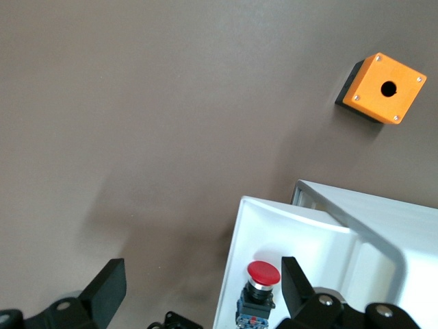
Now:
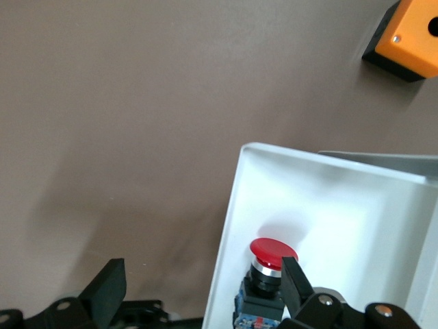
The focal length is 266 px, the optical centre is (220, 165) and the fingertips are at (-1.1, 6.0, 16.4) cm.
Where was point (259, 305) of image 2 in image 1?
[253, 308]
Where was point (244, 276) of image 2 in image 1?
[243, 287]
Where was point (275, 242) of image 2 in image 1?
[265, 265]
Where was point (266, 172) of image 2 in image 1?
[260, 214]
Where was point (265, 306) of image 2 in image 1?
[257, 309]
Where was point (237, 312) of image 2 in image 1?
[238, 312]
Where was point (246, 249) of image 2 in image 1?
[244, 269]
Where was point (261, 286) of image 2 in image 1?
[254, 296]
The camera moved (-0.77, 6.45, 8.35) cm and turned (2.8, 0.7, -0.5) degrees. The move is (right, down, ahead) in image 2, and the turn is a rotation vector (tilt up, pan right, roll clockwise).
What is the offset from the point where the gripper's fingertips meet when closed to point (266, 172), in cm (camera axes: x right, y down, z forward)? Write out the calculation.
Match in image 1: (260, 214)
Lens distortion: small
Corrected for the turn = (260, 214) rotated by (-2.8, -0.7, 0.5) degrees = (257, 228)
Disparity in y = 228 − 172 = 56 px
Pixels from centre = 228 − 165 = 63 px
Depth = (focal length × move down − pixels from centre × move ahead) ÷ disparity = (266 × 6.45 − 63 × 8.35) ÷ 56 = (1715.7 − 526.05) ÷ 56 = 1189.65 ÷ 56 = 21.2 cm
Right of the camera = (x − centre x) × depth ÷ focal length = (266 − 220) × 21.2 ÷ 266 = 3.7 cm
Down from the camera = (y − centre y) × depth ÷ focal length = (172 − 165) × 21.2 ÷ 266 = 0.6 cm
Offset = (right, down, depth) − fingertips = (3.7, 0.6, 21.2) − (-1.1, 6.0, 16.4) = (4.8, -5.4, 4.8) cm
Between the fingers? no
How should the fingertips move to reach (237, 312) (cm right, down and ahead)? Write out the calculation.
Match in image 1: (238, 312)
Lens distortion: small
Corrected for the turn = (238, 312) rotated by (-2.8, -0.7, 0.5) degrees = (234, 329)
Disparity in y = 329 − 312 = 17 px
Pixels from centre = 329 − 165 = 164 px
Depth = (focal length × move down − pixels from centre × move ahead) ÷ disparity = (266 × 6.45 − 164 × 8.35) ÷ 17 = (1715.7 − 1369.4) ÷ 17 = 346.3 ÷ 17 = 20.4 cm
Right of the camera = (x − centre x) × depth ÷ focal length = (237 − 220) × 20.4 ÷ 266 = 1.3 cm
Down from the camera = (y − centre y) × depth ÷ focal length = (312 − 165) × 20.4 ÷ 266 = 11.3 cm
Offset = (right, down, depth) − fingertips = (1.3, 11.3, 20.4) − (-1.1, 6.0, 16.4) = (2.4, 5.3, 4.0) cm
Between the fingers? no
